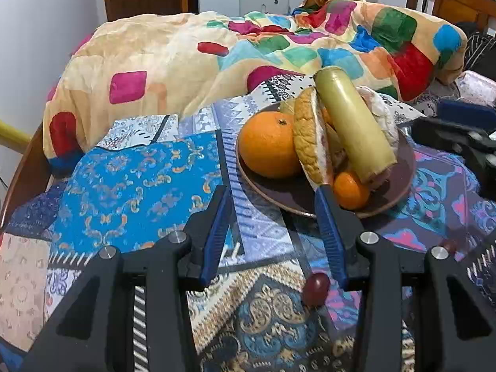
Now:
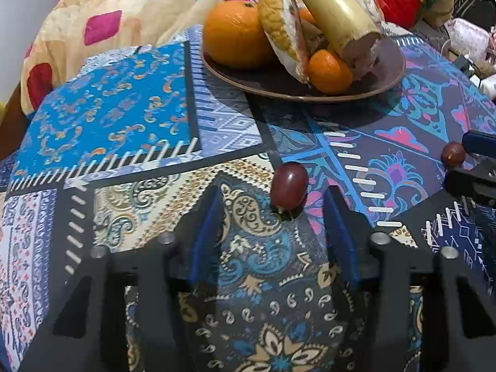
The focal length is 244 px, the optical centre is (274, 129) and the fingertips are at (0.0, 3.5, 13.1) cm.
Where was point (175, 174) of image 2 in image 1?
[224, 274]
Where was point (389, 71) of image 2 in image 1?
[401, 177]
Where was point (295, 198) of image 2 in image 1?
[320, 297]
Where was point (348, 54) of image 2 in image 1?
[368, 179]
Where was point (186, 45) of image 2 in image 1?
[218, 135]
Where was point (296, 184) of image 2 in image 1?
[321, 287]
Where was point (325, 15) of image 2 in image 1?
[352, 146]
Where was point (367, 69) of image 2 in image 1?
[383, 181]
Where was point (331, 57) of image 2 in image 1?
[353, 182]
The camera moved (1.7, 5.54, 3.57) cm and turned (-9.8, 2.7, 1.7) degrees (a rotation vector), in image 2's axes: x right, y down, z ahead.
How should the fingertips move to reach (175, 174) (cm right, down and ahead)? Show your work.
Match in image 1: (224, 274)
Lens distortion: too large to triangulate
Depth by eye ≈ 13.5 cm
Right of the camera ≈ -5.9 cm
Down from the camera ≈ 2.7 cm
Offset = (right, down, depth) - fingertips = (-5.9, 2.7, 13.5) - (0.0, 3.5, 13.1) = (-5.9, -0.8, 0.4) cm
Between the fingers? no
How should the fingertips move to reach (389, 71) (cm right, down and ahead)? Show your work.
Match in image 1: (401, 177)
Lens distortion: too large to triangulate
Depth by eye ≈ 18.9 cm
Right of the camera ≈ 9.9 cm
Down from the camera ≈ -5.0 cm
Offset = (right, down, depth) - fingertips = (9.9, -5.0, 18.9) - (0.0, 3.5, 13.1) = (9.9, -8.5, 5.8) cm
Between the fingers? no
